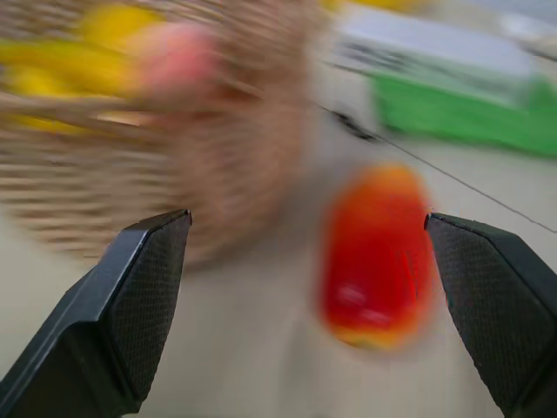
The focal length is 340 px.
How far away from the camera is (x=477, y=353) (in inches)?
2.99

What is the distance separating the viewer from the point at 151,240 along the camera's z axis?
7.4cm

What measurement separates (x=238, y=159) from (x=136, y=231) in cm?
6.8

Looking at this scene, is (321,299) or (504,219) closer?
(321,299)

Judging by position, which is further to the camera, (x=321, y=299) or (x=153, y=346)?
(x=321, y=299)

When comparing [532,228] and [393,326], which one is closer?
[393,326]

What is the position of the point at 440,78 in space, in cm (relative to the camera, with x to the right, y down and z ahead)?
(15.8, -12.3, 32.2)

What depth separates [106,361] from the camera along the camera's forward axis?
0.198 ft

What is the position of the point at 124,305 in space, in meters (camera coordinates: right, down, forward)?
(-0.027, 0.018, 0.062)

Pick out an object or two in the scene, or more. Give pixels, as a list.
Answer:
- mango (376, 257)

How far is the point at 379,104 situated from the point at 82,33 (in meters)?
0.239

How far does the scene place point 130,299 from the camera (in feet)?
0.210

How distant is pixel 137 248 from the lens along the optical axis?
6.9 centimetres

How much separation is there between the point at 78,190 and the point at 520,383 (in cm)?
13.4

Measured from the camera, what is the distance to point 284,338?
159 mm

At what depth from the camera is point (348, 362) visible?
6.17 inches

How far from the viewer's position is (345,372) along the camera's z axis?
15.4 cm

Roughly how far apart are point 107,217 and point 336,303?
97 millimetres
